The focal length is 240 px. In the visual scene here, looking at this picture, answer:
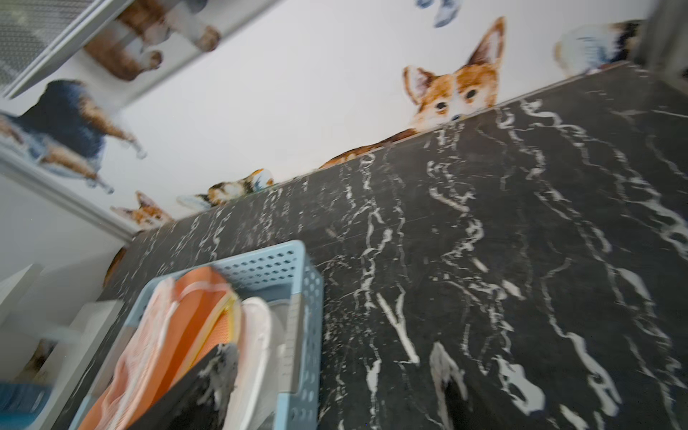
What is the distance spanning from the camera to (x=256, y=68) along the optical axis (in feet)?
1.346

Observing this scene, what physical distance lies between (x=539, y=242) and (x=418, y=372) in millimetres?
181

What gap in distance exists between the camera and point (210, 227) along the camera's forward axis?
575 millimetres

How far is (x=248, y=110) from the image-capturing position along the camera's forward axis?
0.464 m

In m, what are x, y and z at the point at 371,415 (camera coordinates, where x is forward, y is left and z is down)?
(0.234, -0.037, 0.180)

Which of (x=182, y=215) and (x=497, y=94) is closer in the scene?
(x=497, y=94)

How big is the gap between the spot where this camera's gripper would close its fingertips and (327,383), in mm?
212

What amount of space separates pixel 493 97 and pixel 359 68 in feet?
0.784

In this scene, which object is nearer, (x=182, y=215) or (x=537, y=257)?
(x=537, y=257)

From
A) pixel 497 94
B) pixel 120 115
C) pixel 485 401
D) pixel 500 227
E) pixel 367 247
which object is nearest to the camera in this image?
pixel 485 401

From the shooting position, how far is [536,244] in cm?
25.6

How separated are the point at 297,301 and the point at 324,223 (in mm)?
186

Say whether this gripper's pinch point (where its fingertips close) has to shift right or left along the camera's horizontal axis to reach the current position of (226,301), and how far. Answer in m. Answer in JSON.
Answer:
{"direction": "left", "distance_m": 0.145}

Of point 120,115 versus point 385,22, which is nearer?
point 385,22

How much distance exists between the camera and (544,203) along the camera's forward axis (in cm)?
27.6

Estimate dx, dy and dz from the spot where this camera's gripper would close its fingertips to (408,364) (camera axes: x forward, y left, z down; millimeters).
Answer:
(150, -75, 89)

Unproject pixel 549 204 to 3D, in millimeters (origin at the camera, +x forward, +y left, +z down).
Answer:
(274, -246, -15)

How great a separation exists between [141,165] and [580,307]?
0.788 meters

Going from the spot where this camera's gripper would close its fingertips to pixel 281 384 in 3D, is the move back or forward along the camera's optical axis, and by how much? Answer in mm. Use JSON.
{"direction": "forward", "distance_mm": 115}

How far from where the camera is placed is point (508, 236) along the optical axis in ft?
0.897

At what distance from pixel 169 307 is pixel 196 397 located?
267 mm

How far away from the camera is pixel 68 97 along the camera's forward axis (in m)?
0.456

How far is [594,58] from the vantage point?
1.202 ft

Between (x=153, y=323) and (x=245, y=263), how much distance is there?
12.7 cm

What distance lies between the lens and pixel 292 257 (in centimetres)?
31.6

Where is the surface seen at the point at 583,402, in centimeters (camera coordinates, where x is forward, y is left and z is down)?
(18.2, -19.0, 13.0)

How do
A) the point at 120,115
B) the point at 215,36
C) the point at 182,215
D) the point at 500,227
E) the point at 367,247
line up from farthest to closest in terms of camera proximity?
1. the point at 182,215
2. the point at 120,115
3. the point at 215,36
4. the point at 367,247
5. the point at 500,227
